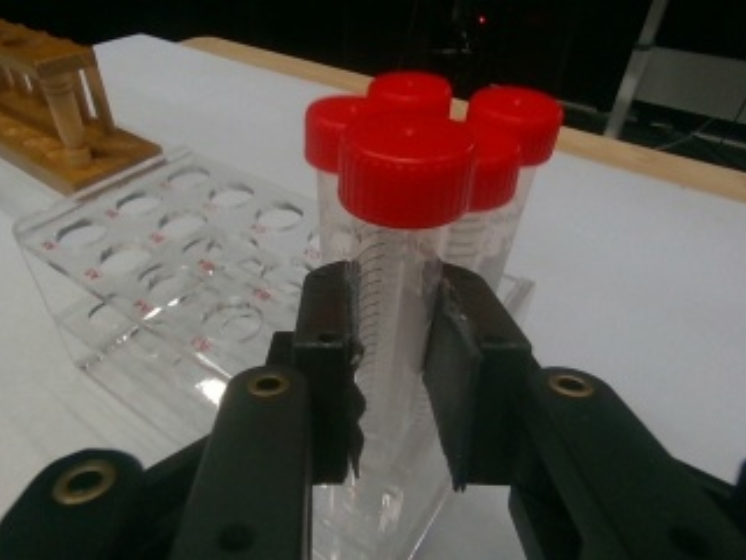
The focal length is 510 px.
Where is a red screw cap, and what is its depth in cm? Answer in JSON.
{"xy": [411, 92], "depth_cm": 11.5}
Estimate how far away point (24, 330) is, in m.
0.234
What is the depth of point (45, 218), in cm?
17.6
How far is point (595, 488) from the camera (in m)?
0.051
